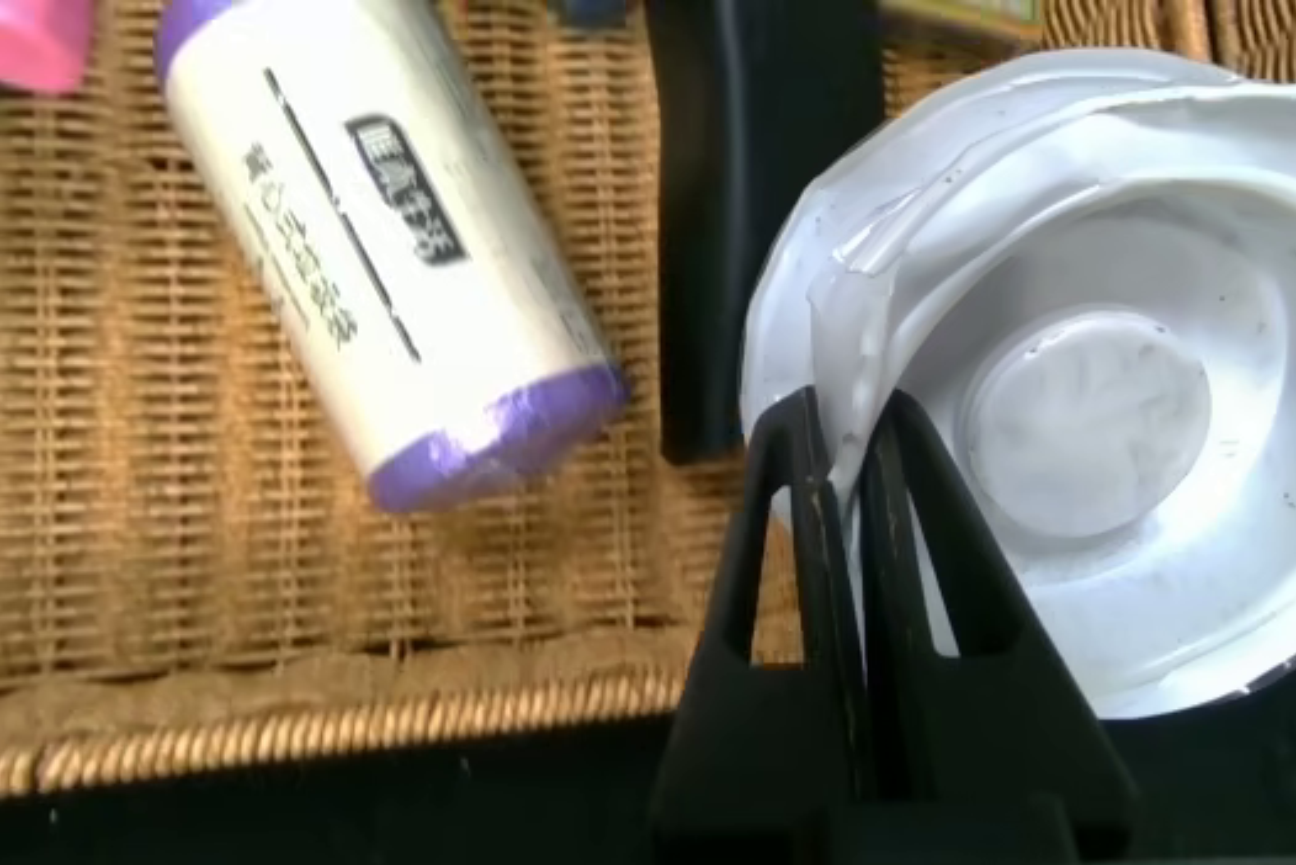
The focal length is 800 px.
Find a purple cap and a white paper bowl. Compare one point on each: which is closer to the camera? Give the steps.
Purple cap: at (498, 439), depth ~ 16.6 cm
White paper bowl: at (1154, 370), depth ~ 12.1 cm
Compare the depths: 12.1 < 16.6
Answer: white paper bowl
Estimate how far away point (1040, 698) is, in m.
0.070
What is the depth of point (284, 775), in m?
0.203
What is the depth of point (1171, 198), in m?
0.107
